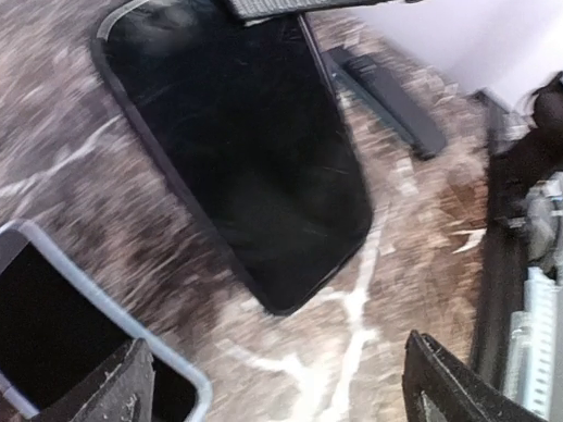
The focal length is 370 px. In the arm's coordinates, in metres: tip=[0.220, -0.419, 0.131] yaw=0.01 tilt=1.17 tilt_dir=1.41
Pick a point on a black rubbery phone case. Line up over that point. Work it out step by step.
Black rubbery phone case: pixel (152, 147)
Spot straight below the gripper: (205, 392)
Offset right in the picture ≈ -0.044 m
Offset up in the picture ≈ 0.055 m
Picture right, in the arm's axes = (cos(yaw), sin(yaw)) = (cos(0.01), sin(0.01)) = (1.000, 0.010)
Picture up, in the arm's axes = (-sin(yaw), cos(yaw)) = (-0.010, 1.000)
Move = offset right × picture right + offset up × picture up = -0.044 × (1.000, 0.010) + 0.055 × (-0.010, 1.000) = (-0.045, 0.055) m
New position = tip + move = (0.220, -0.419) + (-0.045, 0.055) = (0.175, -0.364) m
Distance to move = √((-0.045)² + 0.055²) = 0.071 m
Already lined up (within 0.02 m)? 0.071 ≥ 0.02, so no
